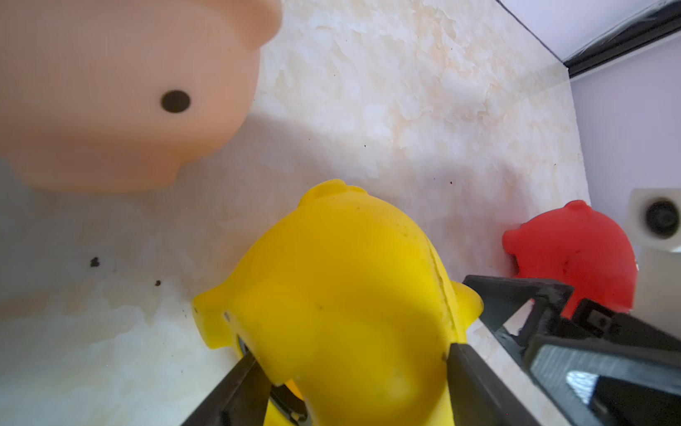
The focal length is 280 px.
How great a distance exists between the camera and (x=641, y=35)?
50.0 cm

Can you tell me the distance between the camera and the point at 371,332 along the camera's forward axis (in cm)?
8.2

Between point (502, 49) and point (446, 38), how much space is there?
0.148 metres

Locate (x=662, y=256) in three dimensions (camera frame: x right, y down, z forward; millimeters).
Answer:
(183, 23, 148)

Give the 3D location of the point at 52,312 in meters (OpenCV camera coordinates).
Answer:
(-0.116, 0.037, 0.120)

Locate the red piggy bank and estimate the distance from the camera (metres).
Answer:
(575, 251), 0.254 metres

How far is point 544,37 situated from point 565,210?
1.464ft

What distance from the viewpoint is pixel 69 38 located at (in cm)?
7.0

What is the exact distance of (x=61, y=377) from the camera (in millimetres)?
119

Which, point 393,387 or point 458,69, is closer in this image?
point 393,387

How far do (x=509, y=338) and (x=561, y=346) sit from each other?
0.292 ft

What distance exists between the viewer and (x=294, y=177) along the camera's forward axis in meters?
0.184

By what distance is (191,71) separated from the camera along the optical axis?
0.267 ft

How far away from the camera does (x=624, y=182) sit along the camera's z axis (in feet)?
1.730

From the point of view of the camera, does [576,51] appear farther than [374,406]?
Yes

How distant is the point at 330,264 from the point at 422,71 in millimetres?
259

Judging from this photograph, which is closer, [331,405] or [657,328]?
[331,405]

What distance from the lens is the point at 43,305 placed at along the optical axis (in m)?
0.119
